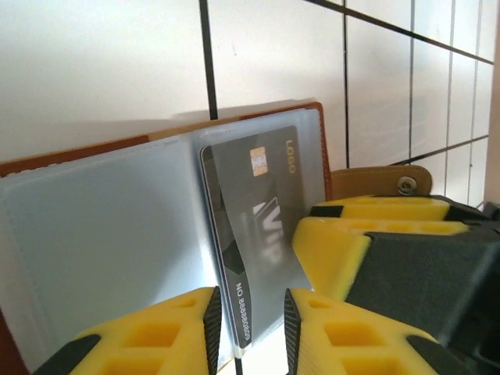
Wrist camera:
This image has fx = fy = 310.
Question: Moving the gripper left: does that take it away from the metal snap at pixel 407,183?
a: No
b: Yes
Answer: b

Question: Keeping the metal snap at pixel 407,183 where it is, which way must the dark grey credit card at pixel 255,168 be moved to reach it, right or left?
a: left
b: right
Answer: b

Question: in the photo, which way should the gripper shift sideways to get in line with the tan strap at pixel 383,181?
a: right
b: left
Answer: a

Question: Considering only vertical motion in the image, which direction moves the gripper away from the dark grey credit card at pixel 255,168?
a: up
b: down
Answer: b

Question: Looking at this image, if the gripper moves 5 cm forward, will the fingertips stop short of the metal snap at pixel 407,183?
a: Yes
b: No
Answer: a

